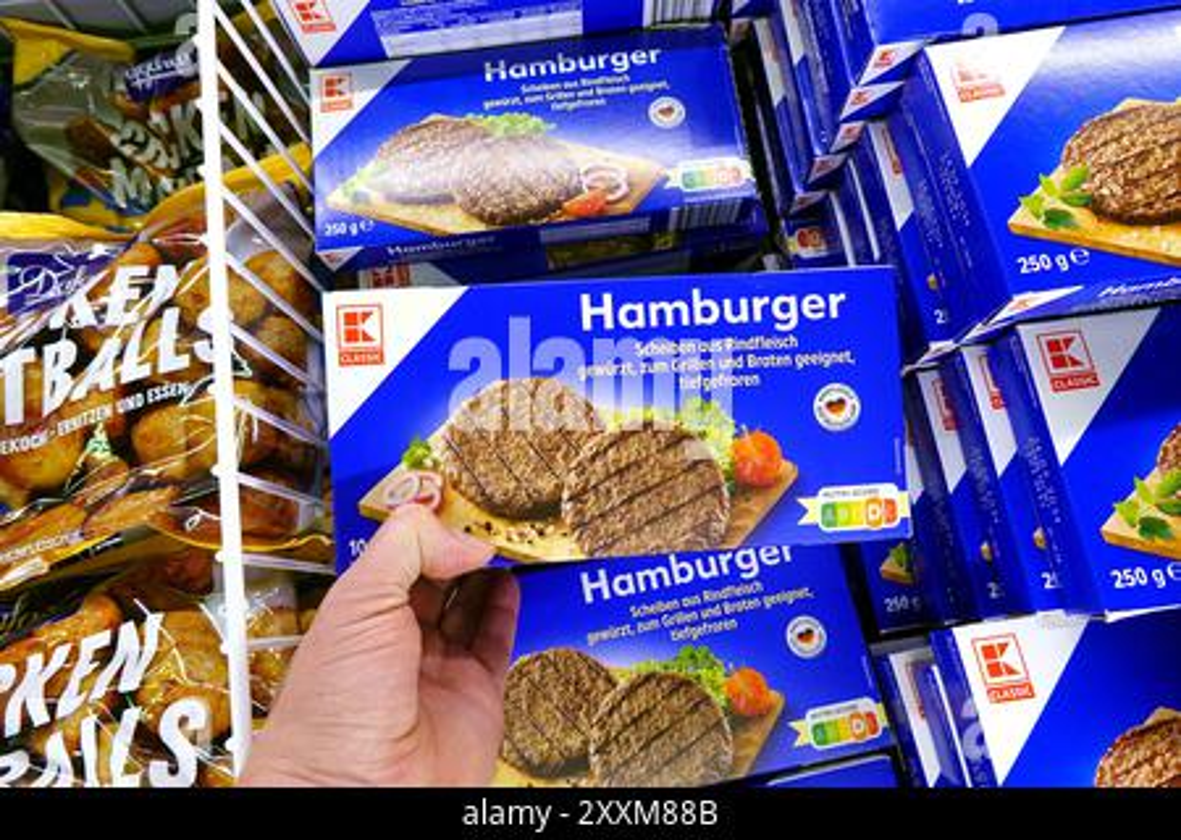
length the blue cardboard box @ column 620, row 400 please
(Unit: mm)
Roughly 205 mm

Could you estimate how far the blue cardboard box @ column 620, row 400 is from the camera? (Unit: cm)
Roughly 54.3 cm

